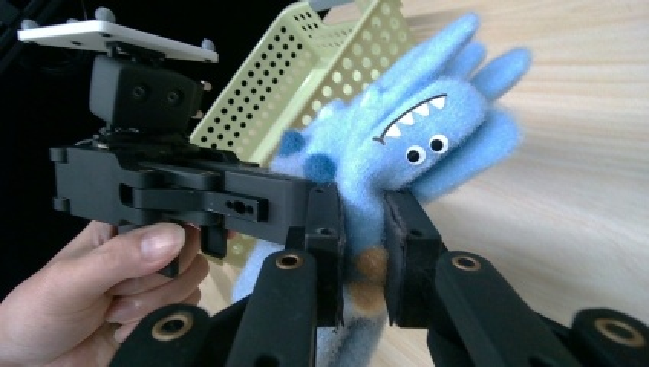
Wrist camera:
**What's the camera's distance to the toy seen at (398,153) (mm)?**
Somewhere near 88 mm.

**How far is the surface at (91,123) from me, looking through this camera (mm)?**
855 mm or so.

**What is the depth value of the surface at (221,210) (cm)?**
About 12.9 cm.

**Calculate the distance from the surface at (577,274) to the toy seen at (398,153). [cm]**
My estimate is 14.1 cm.

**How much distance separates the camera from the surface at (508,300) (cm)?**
Looks like 5.4 cm.

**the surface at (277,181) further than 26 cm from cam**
Nope.

